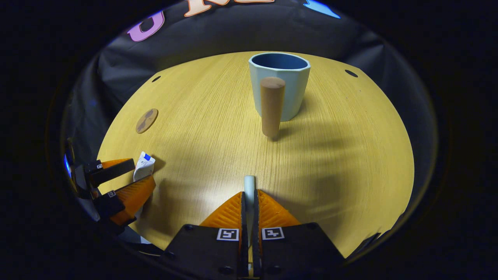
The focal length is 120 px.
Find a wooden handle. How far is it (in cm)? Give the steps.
Pixel: (271, 107)
Edge pixels: (261, 108), (282, 108)
Span in pixels = 282 - 261 = 21 px
Actual span: about 2.1 cm
Depth = focal length * actual span / span in pixels = 120 * 2.1 / 21 = 12.0 cm
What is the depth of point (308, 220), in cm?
11.8
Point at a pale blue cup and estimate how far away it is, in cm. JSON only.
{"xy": [279, 87], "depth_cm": 9.3}
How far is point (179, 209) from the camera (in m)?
0.143
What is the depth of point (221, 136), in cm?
19.5
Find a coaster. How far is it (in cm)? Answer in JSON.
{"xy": [147, 120], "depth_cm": 24.3}
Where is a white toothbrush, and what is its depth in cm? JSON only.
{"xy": [249, 185], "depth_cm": 14.4}
